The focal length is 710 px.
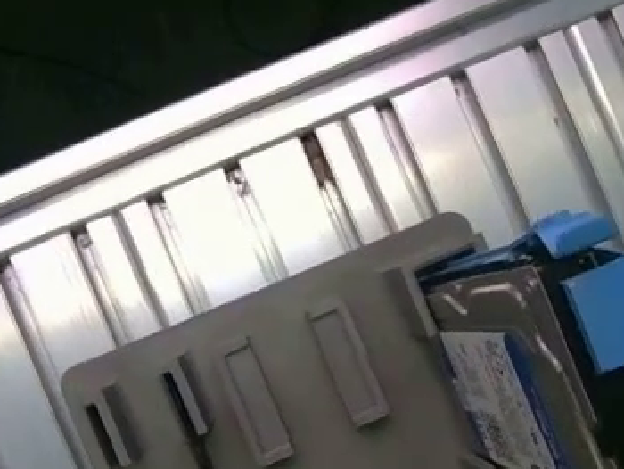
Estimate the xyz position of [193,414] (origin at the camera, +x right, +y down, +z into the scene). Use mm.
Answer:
(-51, 78, 299)

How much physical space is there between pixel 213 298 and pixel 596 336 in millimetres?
195

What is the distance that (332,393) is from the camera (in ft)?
1.07

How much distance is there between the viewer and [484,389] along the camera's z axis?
0.27 m

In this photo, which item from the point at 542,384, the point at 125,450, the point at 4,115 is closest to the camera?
the point at 542,384

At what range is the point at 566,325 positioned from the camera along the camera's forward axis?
7.39 inches

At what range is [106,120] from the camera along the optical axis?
119.5 centimetres

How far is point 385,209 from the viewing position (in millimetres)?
348

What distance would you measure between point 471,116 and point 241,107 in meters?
0.11

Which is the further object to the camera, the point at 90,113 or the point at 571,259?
the point at 90,113

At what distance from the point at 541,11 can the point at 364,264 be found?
0.15 meters

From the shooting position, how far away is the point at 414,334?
0.32 meters

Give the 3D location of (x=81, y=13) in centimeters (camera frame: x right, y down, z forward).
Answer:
(-38.8, -36.9, 120.7)

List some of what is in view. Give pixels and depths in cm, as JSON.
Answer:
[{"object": "disk", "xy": [533, 407], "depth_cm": 22.4}]

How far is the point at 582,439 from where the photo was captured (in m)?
0.20

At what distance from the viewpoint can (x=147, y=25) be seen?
1213 millimetres

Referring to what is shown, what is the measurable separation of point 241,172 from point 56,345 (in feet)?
0.40
